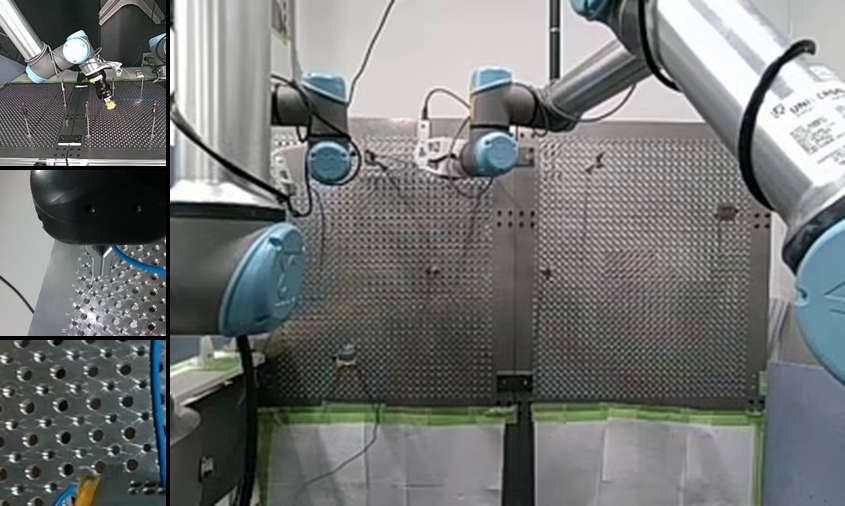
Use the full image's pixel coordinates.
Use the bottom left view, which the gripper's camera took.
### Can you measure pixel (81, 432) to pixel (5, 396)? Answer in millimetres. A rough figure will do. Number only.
51

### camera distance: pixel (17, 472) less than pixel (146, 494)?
No

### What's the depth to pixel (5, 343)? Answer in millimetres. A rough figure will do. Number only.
306

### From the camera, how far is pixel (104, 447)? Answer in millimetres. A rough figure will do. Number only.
294

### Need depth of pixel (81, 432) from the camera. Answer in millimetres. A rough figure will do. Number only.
296

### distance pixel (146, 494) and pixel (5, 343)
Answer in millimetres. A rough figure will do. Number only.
206

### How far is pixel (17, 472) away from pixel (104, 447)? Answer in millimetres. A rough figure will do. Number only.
55

